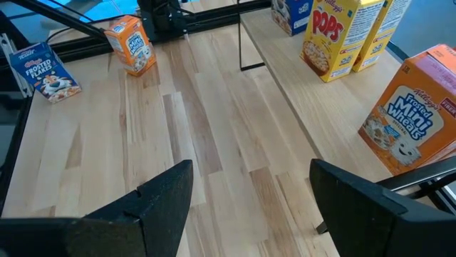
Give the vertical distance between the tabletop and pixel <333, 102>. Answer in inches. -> ~5.8 inches
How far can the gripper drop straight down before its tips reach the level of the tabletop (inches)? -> ~12.0 inches
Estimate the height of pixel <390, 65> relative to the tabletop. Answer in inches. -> ~5.9 inches
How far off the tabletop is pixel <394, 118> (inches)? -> ~8.3 inches
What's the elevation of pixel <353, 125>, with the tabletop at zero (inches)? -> ~5.8 inches
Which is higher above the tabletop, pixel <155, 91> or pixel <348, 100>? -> Pixel <348, 100>
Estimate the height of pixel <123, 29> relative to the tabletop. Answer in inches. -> ~4.8 inches
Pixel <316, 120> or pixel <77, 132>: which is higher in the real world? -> Pixel <316, 120>
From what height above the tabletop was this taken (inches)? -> ~16.0 inches
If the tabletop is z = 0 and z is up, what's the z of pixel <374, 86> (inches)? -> ~5.8 inches
